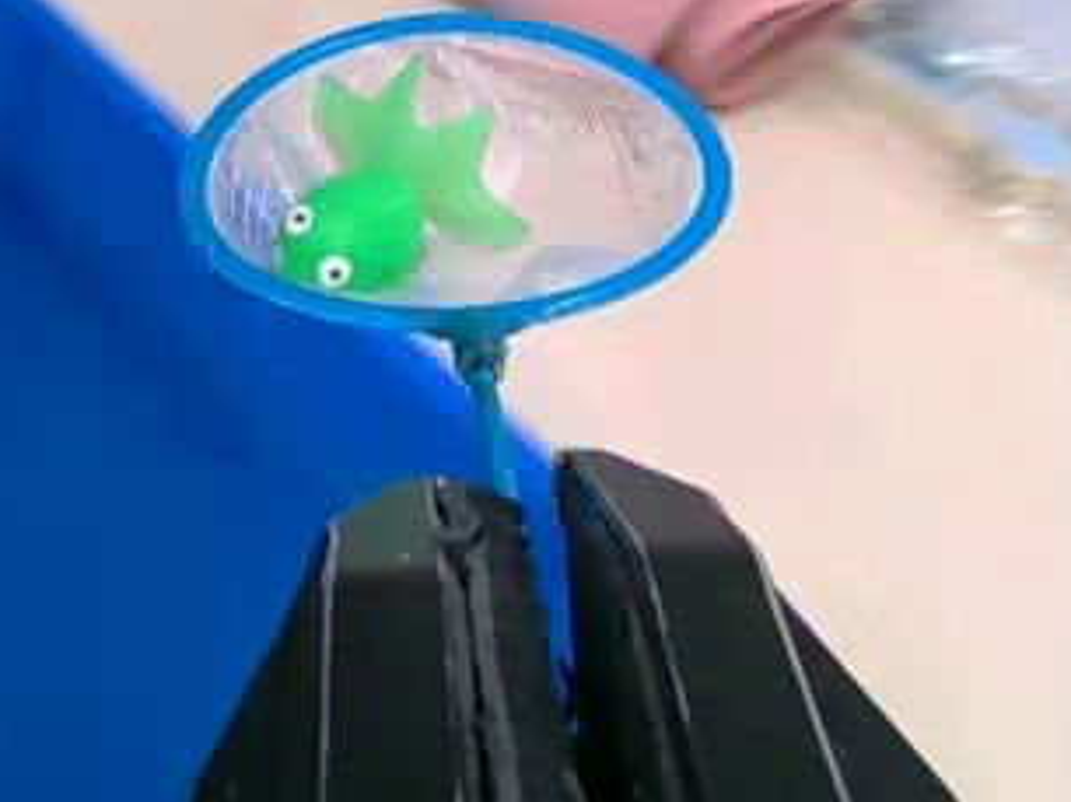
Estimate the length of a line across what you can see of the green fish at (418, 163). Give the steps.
Actual size ≈ 2.7 cm
Opposite edges: (296, 205), (489, 140)
Apparent size = sqrt((489 - 296)^2 + (205 - 140)^2) = 204 px
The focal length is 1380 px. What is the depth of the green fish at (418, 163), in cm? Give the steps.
Depth = focal length * actual size / apparent size = 1380 * 2.7 / 204 = 18.3 cm
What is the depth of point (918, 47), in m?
0.660
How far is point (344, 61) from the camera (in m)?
0.187
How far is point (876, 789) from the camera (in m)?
0.063
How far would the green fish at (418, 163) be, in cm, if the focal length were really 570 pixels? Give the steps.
Depth = focal length * actual size / apparent size = 570 * 2.7 / 204 = 7.5 cm
